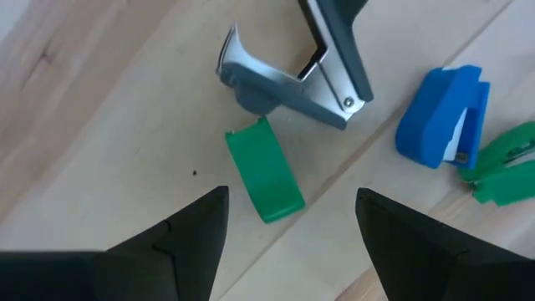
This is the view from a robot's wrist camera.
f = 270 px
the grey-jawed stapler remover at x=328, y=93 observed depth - 98 millimeters
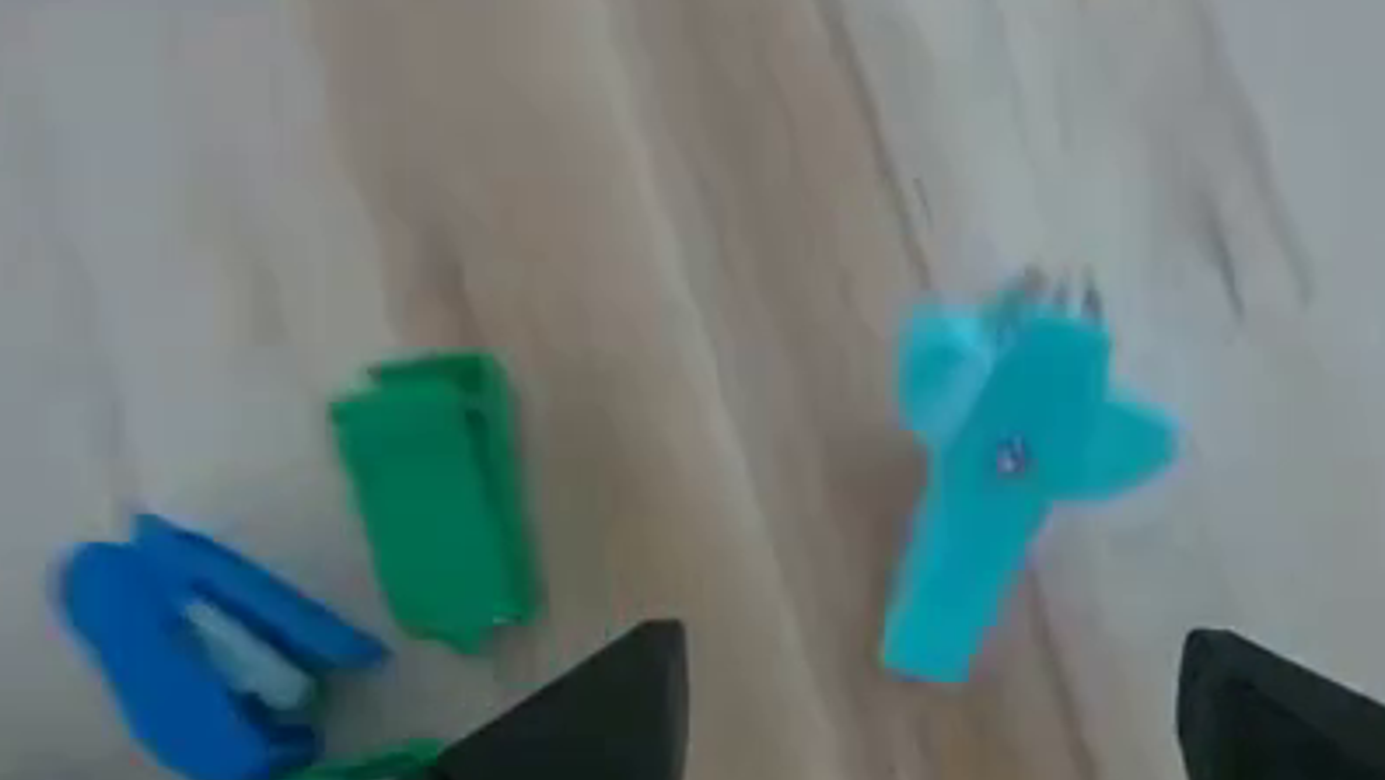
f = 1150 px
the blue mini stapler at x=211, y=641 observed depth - 152 millimeters
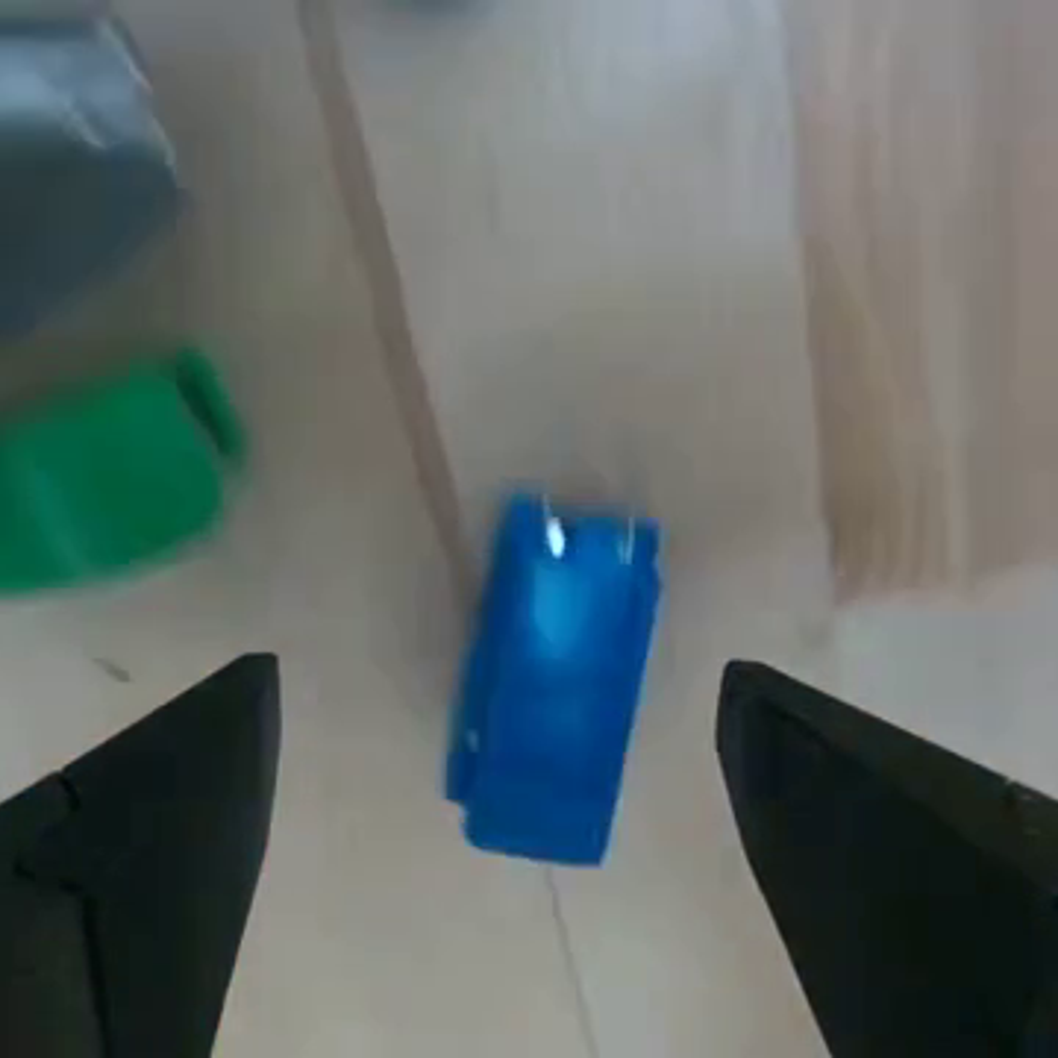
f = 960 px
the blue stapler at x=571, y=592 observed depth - 106 millimeters
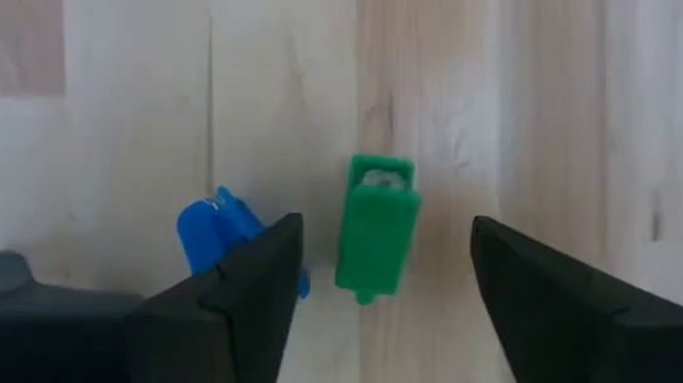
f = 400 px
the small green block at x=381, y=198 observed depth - 96 millimeters
